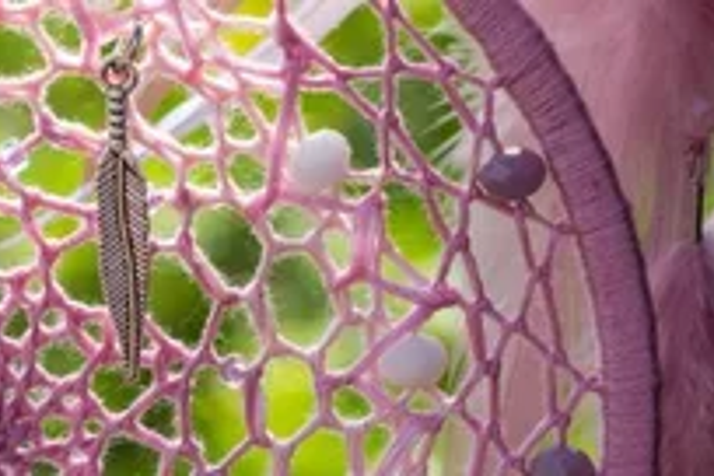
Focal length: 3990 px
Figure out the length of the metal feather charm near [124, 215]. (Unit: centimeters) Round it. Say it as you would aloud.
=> four centimetres
